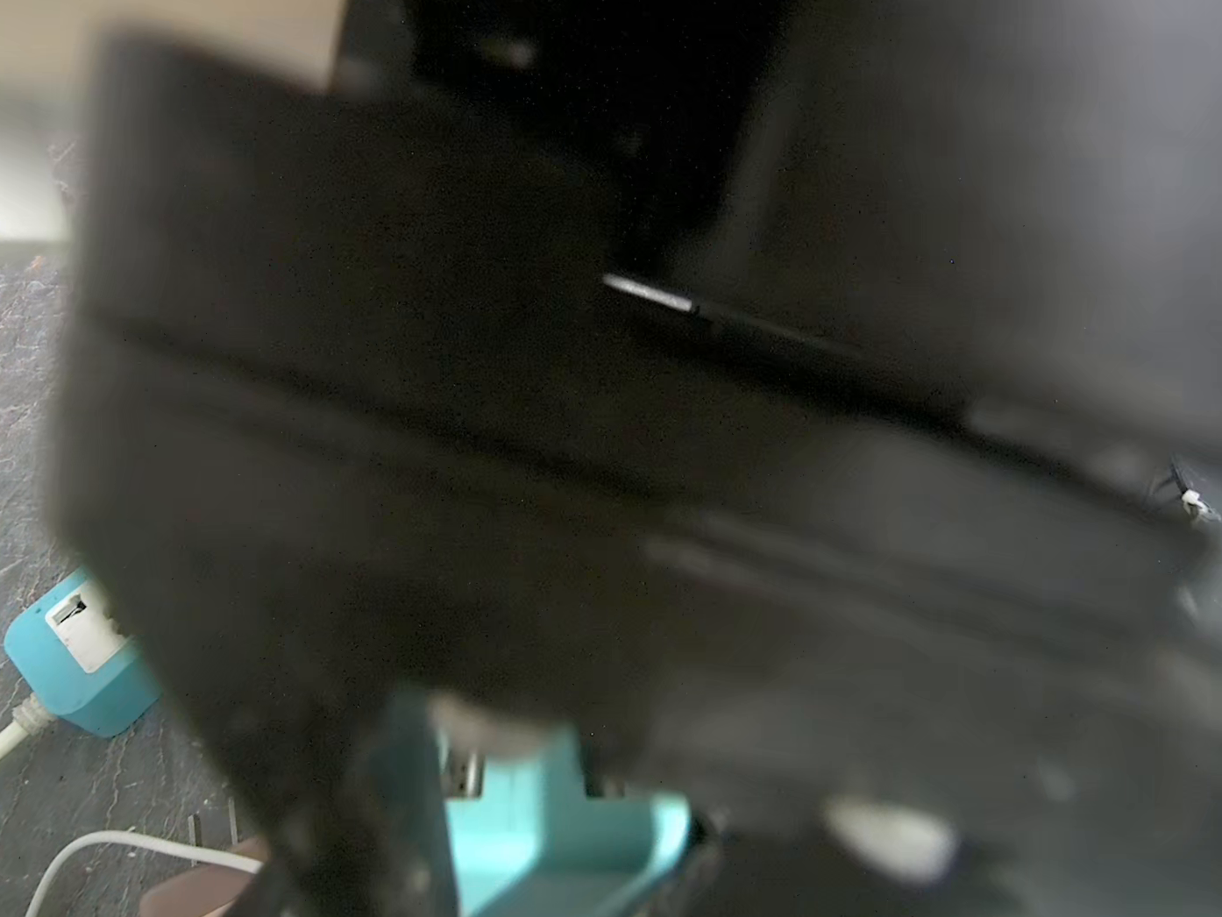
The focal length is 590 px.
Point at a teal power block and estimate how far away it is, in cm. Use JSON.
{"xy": [78, 663], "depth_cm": 21.6}
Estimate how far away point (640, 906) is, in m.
0.058
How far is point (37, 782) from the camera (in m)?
0.219
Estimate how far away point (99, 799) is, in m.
0.217
